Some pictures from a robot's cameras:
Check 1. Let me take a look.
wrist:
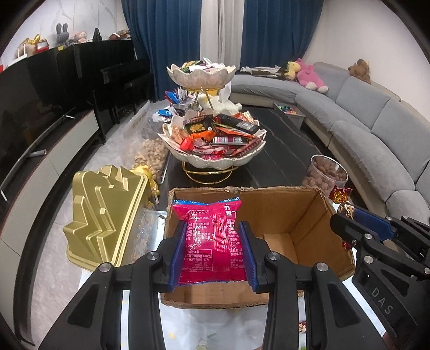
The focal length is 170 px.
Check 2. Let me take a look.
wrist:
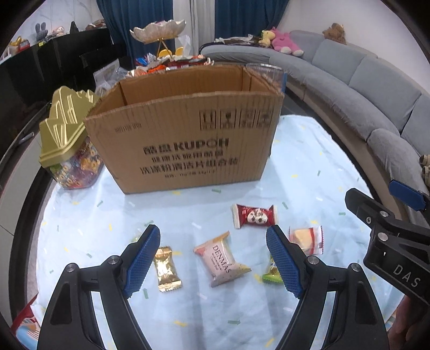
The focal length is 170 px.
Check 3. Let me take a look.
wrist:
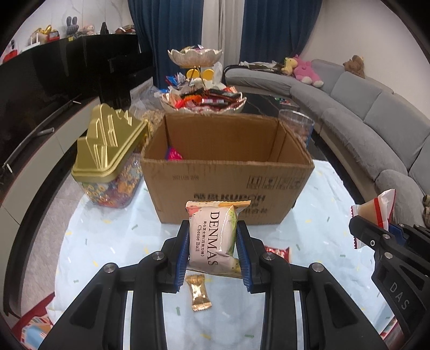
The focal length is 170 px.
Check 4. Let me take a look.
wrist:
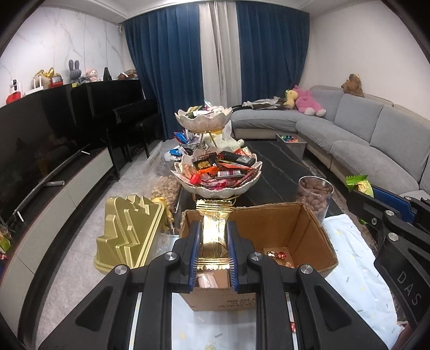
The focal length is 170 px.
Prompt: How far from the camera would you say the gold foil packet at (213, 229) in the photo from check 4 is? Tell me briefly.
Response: Roughly 0.122 m.

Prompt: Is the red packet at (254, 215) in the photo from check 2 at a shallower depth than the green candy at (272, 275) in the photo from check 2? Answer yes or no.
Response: no

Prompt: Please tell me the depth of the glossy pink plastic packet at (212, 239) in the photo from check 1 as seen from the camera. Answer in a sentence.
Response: It's roughly 0.098 m from the lens.

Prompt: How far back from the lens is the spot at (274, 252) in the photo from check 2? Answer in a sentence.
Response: I'd estimate 0.099 m.

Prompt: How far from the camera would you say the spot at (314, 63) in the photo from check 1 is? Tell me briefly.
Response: Approximately 1.771 m.

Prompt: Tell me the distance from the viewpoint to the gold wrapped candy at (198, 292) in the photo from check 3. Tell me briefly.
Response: Roughly 0.207 m.

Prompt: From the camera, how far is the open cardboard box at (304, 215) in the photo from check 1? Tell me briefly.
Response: 0.268 m or so.

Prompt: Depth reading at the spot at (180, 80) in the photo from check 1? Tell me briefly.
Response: Depth: 0.354 m.

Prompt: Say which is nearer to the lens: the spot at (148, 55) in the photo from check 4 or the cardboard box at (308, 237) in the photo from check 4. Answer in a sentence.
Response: I'd say the cardboard box at (308, 237) in the photo from check 4.

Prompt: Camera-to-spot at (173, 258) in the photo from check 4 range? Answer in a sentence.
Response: The spot at (173, 258) in the photo from check 4 sits about 0.076 m away.

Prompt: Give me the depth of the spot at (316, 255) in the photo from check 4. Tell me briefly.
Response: About 0.229 m from the camera.

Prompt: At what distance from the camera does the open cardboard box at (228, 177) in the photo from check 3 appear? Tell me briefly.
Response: Somewhere near 0.203 m.

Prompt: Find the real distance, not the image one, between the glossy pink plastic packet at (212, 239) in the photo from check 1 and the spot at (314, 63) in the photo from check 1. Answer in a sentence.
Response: The distance is about 3.080 m.

